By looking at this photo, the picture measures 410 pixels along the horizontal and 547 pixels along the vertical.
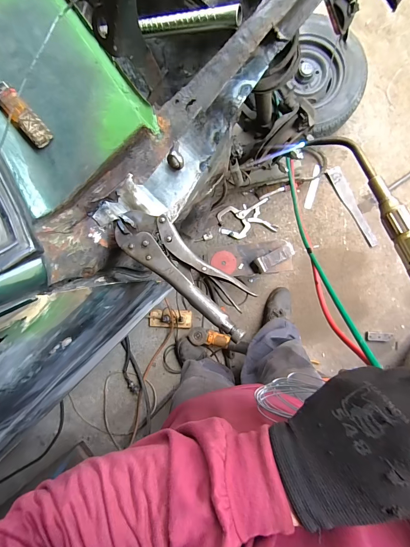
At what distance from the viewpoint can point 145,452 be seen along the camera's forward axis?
0.846 ft

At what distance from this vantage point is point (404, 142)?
1372mm

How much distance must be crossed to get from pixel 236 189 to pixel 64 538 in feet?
4.403

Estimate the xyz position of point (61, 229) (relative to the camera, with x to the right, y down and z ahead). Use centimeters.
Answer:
(-17.5, -5.4, 34.5)

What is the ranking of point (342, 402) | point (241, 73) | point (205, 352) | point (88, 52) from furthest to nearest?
point (205, 352)
point (241, 73)
point (88, 52)
point (342, 402)

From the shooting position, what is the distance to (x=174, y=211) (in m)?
0.482

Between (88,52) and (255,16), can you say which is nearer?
(88,52)

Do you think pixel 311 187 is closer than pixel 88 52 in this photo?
No

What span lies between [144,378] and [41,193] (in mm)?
1201

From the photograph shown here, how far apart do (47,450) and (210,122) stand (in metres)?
1.622

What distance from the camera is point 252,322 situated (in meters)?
1.380

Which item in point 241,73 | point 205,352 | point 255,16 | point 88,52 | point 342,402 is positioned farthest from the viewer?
point 205,352

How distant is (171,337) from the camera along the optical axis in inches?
53.43

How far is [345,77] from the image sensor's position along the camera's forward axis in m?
1.253

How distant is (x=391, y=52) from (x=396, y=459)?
1855mm

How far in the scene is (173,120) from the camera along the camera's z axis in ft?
1.196

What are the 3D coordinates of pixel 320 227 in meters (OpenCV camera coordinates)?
(0.548, -0.217, 1.388)

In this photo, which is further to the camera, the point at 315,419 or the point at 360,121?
the point at 360,121

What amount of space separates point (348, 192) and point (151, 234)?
1.337 metres

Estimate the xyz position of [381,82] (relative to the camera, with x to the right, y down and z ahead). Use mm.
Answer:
(838, -909, 1404)

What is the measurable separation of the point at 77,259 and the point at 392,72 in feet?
5.723

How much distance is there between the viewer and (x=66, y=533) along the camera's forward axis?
0.704 feet

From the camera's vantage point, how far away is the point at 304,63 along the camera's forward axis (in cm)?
127.8
